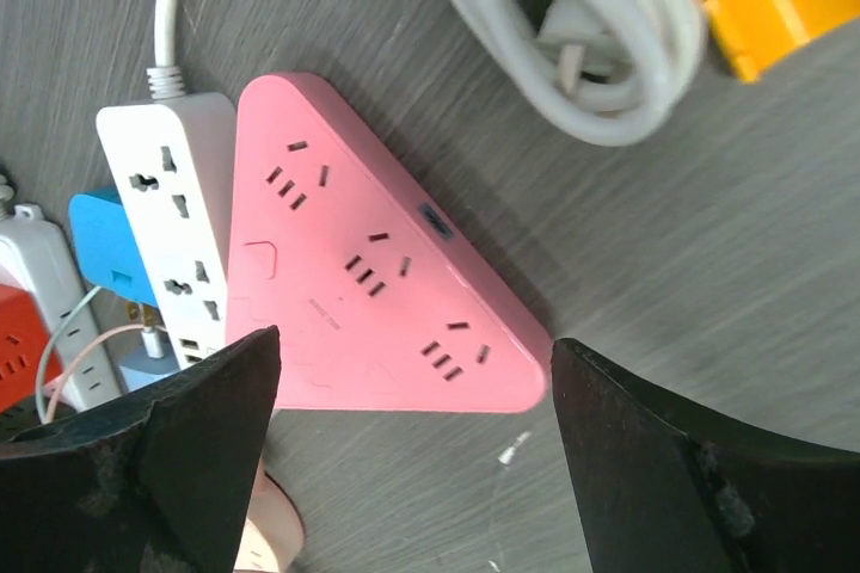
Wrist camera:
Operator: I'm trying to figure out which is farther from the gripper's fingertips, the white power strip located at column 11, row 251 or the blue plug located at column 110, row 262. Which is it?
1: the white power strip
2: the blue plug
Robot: 1
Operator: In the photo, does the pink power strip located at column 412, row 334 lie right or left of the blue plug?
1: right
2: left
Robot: 1
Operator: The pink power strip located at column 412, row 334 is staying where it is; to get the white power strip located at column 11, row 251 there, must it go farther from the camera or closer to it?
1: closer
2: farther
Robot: 1
